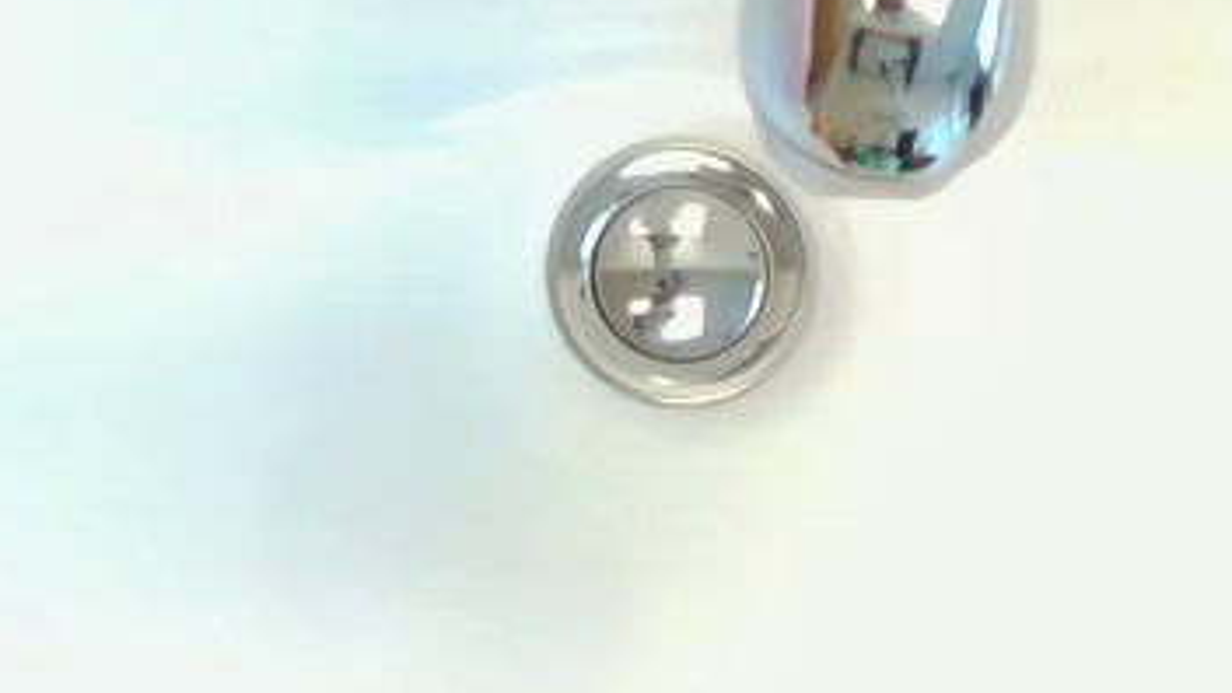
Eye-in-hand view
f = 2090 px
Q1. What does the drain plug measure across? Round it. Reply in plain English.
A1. From the image, the width of the drain plug is estimated at 2 inches.

